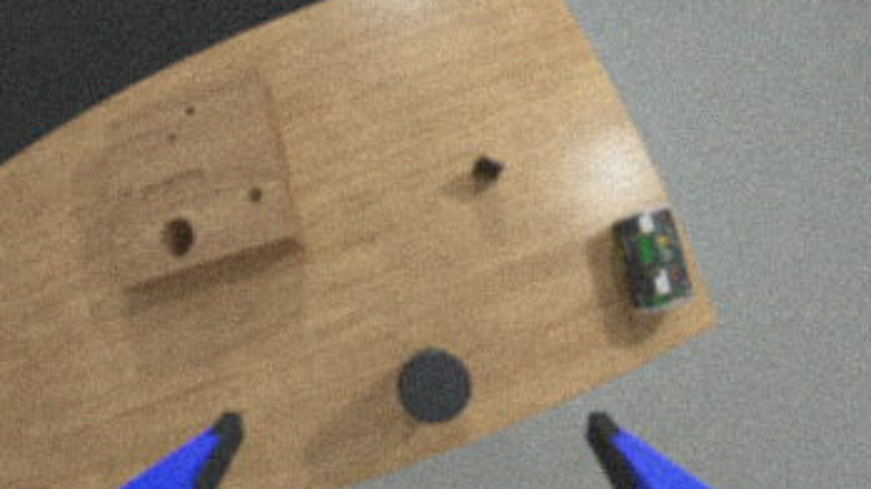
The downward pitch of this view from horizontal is 80°.
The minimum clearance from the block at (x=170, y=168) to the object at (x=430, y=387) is 6.6 in.
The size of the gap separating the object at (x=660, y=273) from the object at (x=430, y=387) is 7.9 in.
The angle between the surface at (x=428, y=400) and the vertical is 90°.
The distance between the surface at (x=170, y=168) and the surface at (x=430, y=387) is 14.4 in.
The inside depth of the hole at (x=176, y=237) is 2.3 in.
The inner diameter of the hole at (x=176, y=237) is 1.8 in.
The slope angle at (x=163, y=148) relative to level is 3°.
